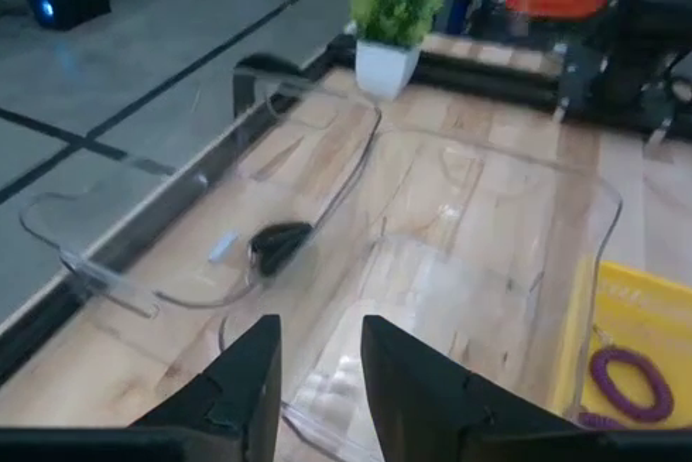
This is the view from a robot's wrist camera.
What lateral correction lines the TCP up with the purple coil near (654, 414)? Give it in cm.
right: 23.0 cm
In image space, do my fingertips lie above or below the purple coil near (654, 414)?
above
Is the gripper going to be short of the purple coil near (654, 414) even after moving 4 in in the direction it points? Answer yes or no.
yes
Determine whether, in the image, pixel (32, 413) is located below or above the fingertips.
below
